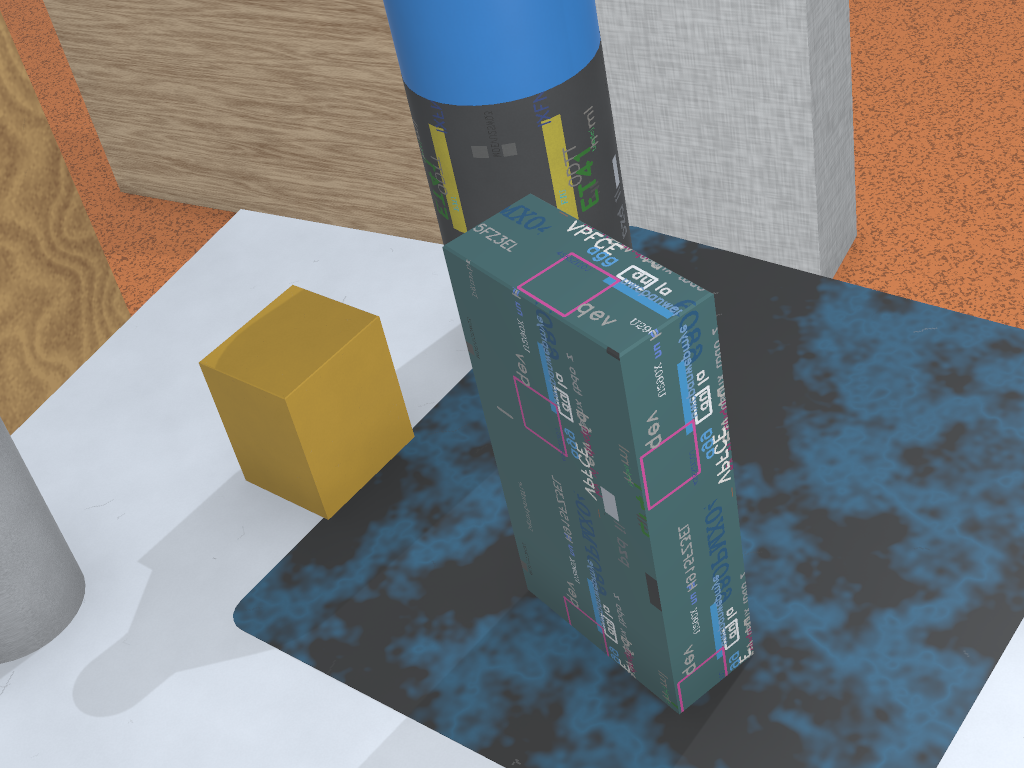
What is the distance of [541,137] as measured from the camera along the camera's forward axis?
25.30 inches

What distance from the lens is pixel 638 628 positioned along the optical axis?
560 millimetres

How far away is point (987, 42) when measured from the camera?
8.487 ft

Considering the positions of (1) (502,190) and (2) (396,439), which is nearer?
(1) (502,190)

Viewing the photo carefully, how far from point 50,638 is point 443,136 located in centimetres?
27.4

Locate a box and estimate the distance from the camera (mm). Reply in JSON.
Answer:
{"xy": [609, 441], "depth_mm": 496}

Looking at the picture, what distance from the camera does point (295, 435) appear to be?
653 mm

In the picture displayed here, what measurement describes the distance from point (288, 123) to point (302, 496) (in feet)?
5.810

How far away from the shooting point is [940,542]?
61.4cm

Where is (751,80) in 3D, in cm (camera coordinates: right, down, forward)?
(30.8, -39.0, 196.4)

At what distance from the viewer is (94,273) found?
101.5cm

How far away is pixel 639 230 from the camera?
812 mm

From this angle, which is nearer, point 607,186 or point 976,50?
point 607,186

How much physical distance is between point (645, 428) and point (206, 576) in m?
0.269

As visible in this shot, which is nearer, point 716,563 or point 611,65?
point 716,563

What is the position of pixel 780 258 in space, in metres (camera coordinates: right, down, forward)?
(0.375, -0.175, 2.135)

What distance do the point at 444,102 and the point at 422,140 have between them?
0.035 m

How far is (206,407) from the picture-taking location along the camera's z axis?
0.763 meters
